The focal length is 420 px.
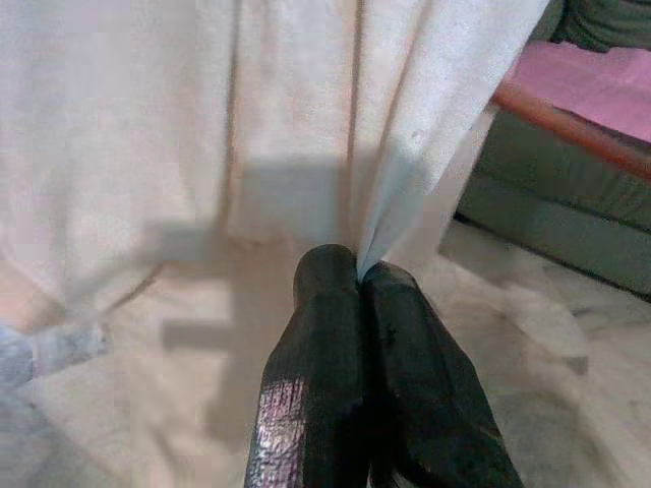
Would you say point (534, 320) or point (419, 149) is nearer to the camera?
point (419, 149)

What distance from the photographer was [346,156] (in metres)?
0.095

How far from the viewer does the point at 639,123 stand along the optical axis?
782 millimetres

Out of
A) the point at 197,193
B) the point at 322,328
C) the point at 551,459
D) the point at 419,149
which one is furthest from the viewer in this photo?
the point at 551,459

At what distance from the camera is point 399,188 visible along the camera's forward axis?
3.37 inches

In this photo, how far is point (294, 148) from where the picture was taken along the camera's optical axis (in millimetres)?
100

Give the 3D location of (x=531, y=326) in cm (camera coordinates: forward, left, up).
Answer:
(93.7, -46.9, -19.0)

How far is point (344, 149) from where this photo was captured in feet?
0.311

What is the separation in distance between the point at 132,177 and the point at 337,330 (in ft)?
0.299

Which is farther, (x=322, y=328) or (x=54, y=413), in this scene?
(x=54, y=413)

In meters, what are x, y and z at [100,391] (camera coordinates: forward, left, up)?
(0.851, 0.474, -0.308)

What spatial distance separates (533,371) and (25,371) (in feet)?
3.593

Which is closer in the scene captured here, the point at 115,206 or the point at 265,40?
the point at 265,40

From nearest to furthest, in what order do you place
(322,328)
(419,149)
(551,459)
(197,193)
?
(322,328) < (419,149) < (197,193) < (551,459)

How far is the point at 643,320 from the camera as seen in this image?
3.099ft

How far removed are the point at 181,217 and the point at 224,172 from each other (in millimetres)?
24

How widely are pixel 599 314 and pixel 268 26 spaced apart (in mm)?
1111

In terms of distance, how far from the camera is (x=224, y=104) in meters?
0.104

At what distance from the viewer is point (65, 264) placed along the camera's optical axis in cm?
13.9

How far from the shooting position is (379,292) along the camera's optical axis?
76 mm

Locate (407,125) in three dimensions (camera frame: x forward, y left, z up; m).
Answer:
(0.085, -0.017, 0.025)

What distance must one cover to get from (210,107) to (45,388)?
1.000m

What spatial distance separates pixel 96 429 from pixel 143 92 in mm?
902
